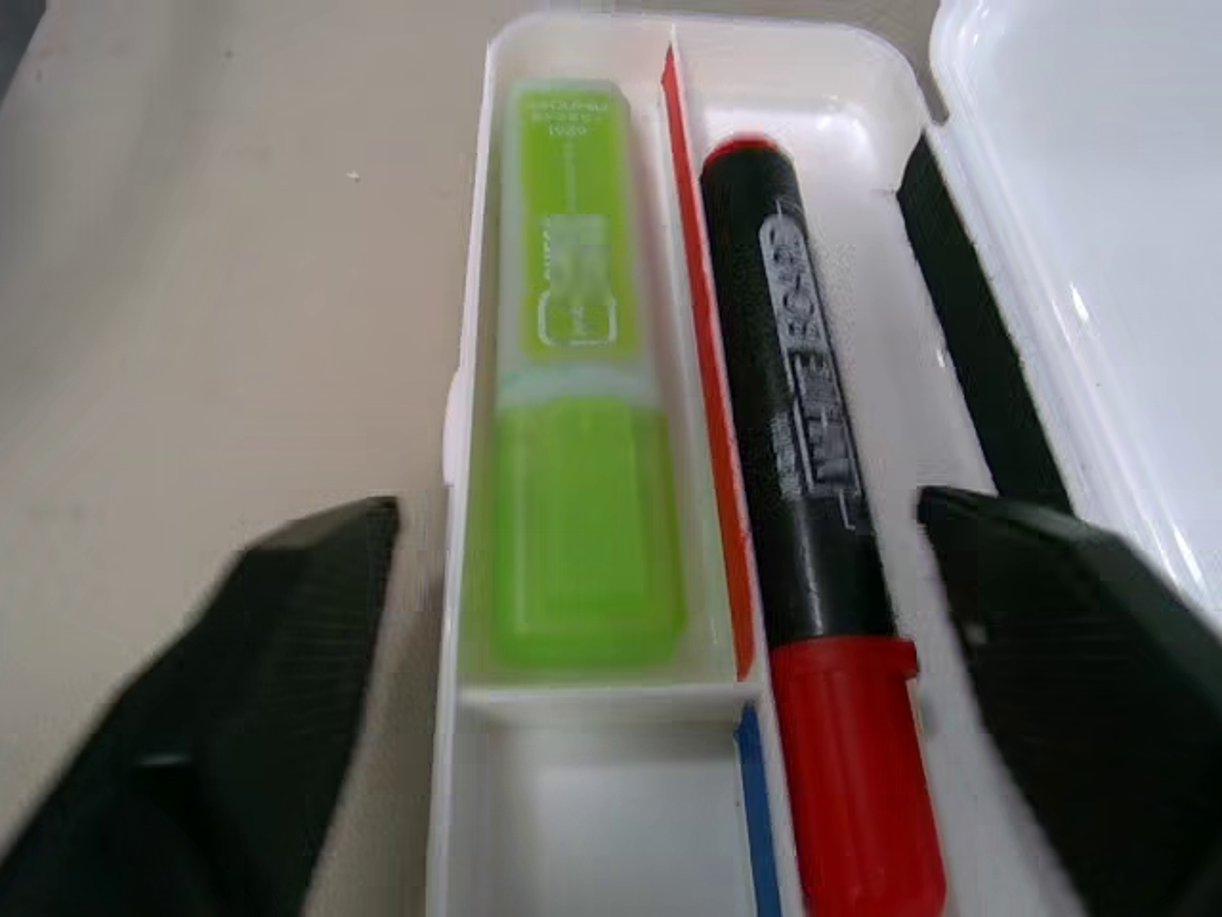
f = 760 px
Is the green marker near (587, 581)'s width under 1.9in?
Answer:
Yes
